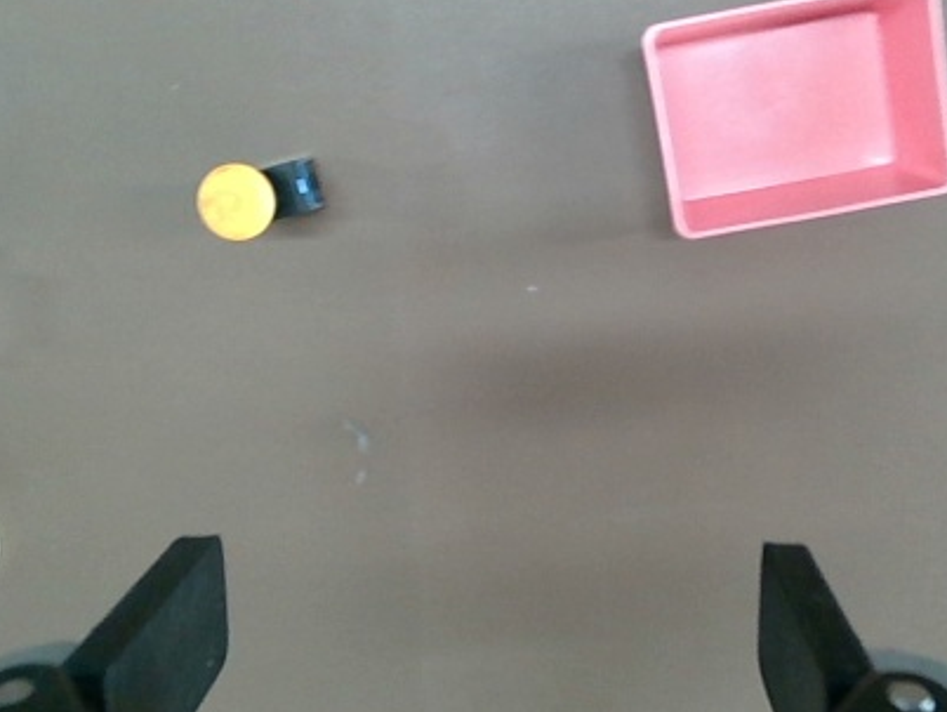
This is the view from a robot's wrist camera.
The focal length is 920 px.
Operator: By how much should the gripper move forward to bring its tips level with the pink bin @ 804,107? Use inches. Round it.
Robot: 14 in
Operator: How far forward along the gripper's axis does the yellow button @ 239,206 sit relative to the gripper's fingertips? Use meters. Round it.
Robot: 0.31 m
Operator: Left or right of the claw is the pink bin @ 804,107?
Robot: Right
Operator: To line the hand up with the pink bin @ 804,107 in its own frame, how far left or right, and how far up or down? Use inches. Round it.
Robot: Right: 6 in / up: 4 in
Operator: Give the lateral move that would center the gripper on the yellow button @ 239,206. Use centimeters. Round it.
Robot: Left: 15 cm
